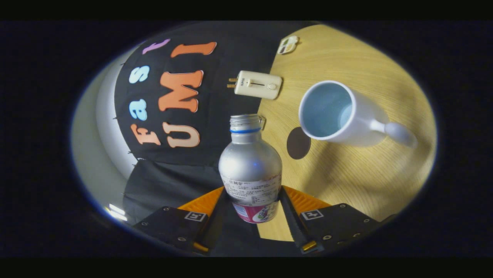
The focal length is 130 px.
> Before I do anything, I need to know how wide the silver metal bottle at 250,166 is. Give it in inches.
2.2in
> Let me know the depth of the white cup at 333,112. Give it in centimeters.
15.3cm
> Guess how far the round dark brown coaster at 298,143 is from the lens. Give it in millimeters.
307mm
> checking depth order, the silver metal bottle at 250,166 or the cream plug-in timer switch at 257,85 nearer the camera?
the silver metal bottle
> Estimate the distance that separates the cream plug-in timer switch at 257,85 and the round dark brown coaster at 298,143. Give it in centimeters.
26.9cm
